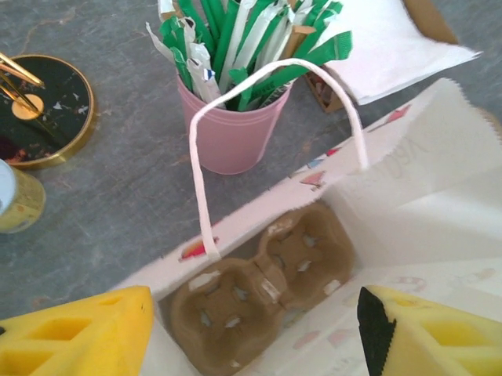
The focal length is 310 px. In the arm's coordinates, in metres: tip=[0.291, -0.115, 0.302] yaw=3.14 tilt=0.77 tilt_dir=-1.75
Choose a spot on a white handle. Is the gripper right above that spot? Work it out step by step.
White handle: pixel (212, 251)
Spot straight below the gripper: (215, 289)
Offset right in the picture ≈ -0.011 m
Offset up in the picture ≈ 0.018 m
Picture right, in the arm's axes = (cos(yaw), sin(yaw)) = (cos(3.14), sin(3.14)) = (-1.000, 0.002)
Picture up, in the arm's axes = (-sin(yaw), cos(yaw)) = (-0.002, -1.000)
Move = offset right × picture right + offset up × picture up = -0.011 × (-1.000, 0.002) + 0.018 × (-0.002, -1.000) = (0.011, -0.018) m
Goal = tip + move = (0.291, -0.115) + (0.011, -0.018) = (0.302, -0.133) m
Distance to move = √(0.011² + (-0.018)²) = 0.021 m
Lined up (within 0.02 m)? 0.021 ≥ 0.02, so no
